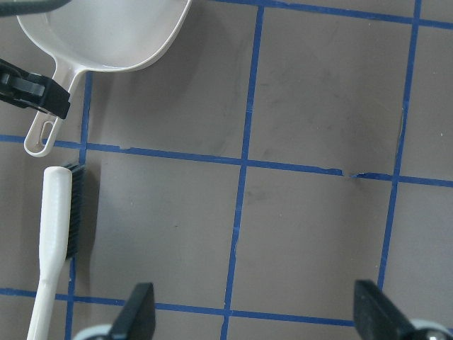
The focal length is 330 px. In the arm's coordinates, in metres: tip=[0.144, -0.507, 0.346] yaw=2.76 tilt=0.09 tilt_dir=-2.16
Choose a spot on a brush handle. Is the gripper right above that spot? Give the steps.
Brush handle: at (57, 184)
Spot straight below the gripper: (232, 205)
Error right in the picture ≈ -0.237 m
Error up in the picture ≈ 0.041 m
Picture right, in the arm's axes = (cos(yaw), sin(yaw)) = (cos(2.76), sin(2.76)) = (-0.928, 0.372)
Picture up, in the arm's axes = (-sin(yaw), cos(yaw)) = (-0.372, -0.928)
Move = error right · picture right + error up · picture up = -0.237 · (-0.928, 0.372) + 0.041 · (-0.372, -0.928) = (0.205, -0.126) m
New position = tip + move = (0.144, -0.507) + (0.205, -0.126) = (0.349, -0.633) m
Distance to move = √(0.205² + (-0.126)²) = 0.241 m
Lined up (within 0.02 m)? 0.241 ≥ 0.02, so no
